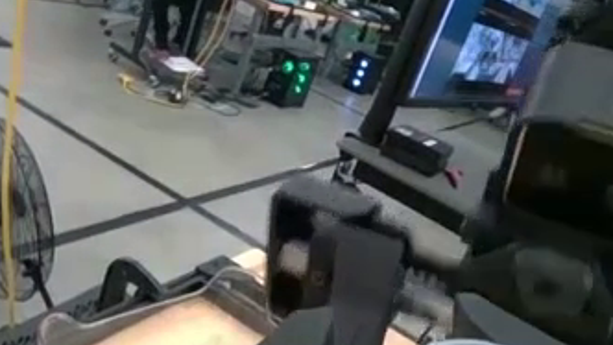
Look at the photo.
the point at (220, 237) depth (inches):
111.0
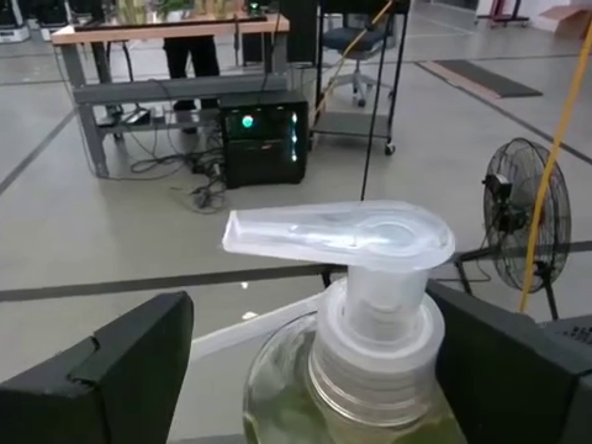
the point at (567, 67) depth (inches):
170.6
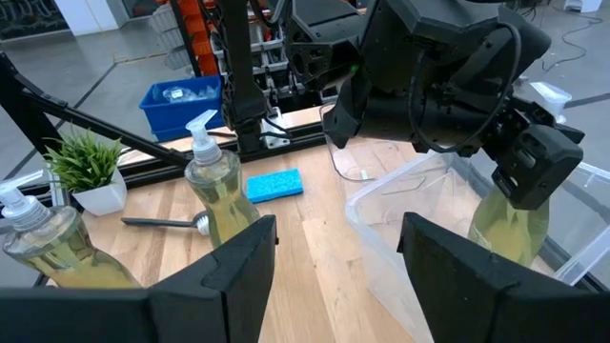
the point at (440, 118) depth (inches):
9.5
